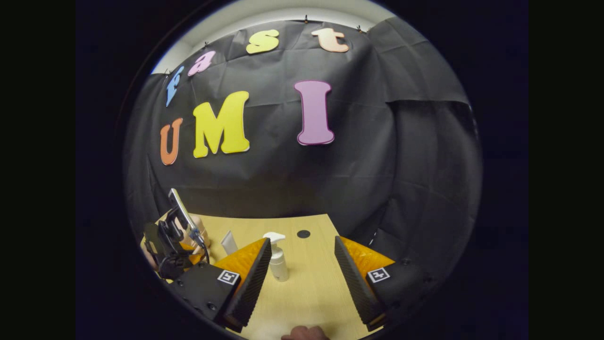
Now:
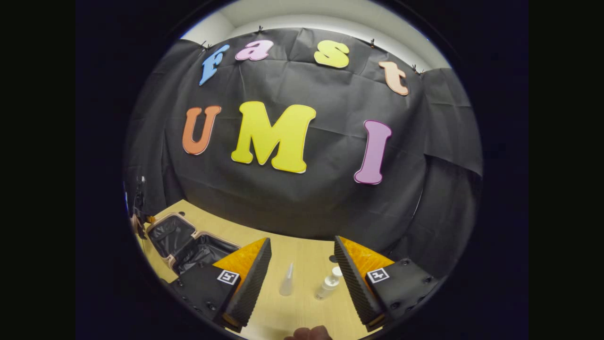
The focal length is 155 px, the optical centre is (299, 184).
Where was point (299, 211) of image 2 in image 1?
[254, 191]
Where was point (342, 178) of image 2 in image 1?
[285, 143]
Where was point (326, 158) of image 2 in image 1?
[265, 130]
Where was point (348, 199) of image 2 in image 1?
[298, 169]
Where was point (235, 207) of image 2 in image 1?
[200, 201]
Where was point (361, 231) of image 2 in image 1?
[326, 200]
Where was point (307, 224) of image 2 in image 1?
[267, 203]
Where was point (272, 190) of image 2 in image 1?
[223, 175]
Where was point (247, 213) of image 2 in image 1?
[212, 204]
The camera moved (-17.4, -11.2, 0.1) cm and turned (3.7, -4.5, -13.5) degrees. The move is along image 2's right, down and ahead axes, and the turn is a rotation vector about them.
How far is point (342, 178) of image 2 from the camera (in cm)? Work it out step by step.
Match in image 1: (285, 143)
Lens distortion: too large to triangulate
Estimated depth ≈ 68.6 cm
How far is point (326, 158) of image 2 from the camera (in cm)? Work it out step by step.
Match in image 1: (265, 130)
Lens distortion: too large to triangulate
Estimated depth ≈ 67.7 cm
